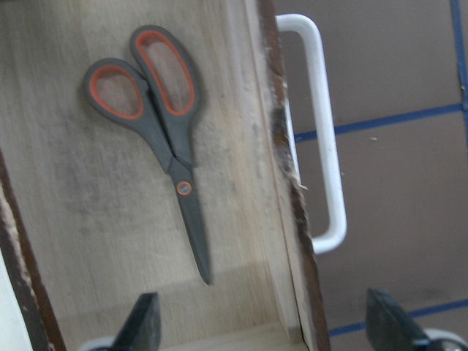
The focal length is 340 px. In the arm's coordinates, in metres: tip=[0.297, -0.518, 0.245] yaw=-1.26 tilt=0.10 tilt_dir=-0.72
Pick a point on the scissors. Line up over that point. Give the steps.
Scissors: pixel (158, 117)
Going straight down, the gripper lands at: (240, 242)
Offset right in the image ~ -0.058 m
Offset up in the image ~ 0.097 m
Image right, in the arm's axes = (cos(yaw), sin(yaw)) = (cos(-1.26), sin(-1.26)) = (0.306, -0.952)
Image up, in the arm's axes = (-sin(yaw), cos(yaw)) = (0.952, 0.306)
Move = offset right * image right + offset up * image up = -0.058 * (0.306, -0.952) + 0.097 * (0.952, 0.306) = (0.075, 0.085) m
Goal = tip + move = (0.297, -0.518) + (0.075, 0.085) = (0.372, -0.433) m
Distance to move = sqrt(0.075**2 + 0.085**2) = 0.113 m
Already lined up (within 0.02 m)? 0.113 >= 0.02, so no
